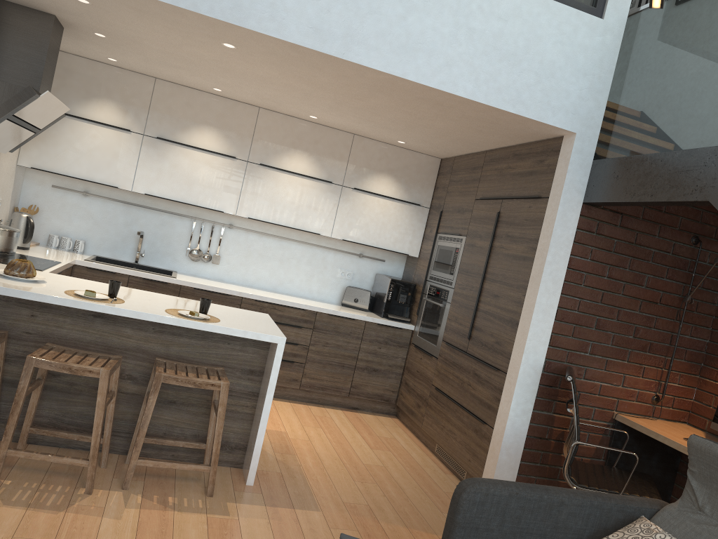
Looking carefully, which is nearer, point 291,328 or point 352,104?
point 352,104

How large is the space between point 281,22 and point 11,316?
6.86 ft

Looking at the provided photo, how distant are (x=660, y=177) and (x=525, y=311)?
1129mm

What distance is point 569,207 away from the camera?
3830mm

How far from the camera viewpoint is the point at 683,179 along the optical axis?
10.2 feet

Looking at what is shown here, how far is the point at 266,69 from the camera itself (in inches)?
156

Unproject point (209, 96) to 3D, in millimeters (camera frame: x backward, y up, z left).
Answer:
(-5184, 1441, 1248)

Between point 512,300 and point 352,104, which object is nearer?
point 512,300

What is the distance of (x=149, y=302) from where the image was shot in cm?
355

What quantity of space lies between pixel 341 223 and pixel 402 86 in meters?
2.09

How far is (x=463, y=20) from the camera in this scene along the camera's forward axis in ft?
11.6

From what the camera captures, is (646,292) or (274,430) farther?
(274,430)

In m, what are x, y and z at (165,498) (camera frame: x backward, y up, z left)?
(-3.08, -1.13, 0.96)

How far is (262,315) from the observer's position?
160 inches

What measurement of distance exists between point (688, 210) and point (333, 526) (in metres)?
2.98

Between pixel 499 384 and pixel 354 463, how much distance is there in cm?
111

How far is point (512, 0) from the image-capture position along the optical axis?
3.60m

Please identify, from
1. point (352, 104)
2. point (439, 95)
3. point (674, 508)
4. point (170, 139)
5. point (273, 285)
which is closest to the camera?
point (674, 508)

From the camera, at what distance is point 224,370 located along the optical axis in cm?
343

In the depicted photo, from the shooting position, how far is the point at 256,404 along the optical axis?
365cm

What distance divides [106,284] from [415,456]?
2.50 metres

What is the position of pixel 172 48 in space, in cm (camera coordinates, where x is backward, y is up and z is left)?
(-398, 142, 119)

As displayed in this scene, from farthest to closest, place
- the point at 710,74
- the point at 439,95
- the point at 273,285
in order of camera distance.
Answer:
1. the point at 273,285
2. the point at 439,95
3. the point at 710,74
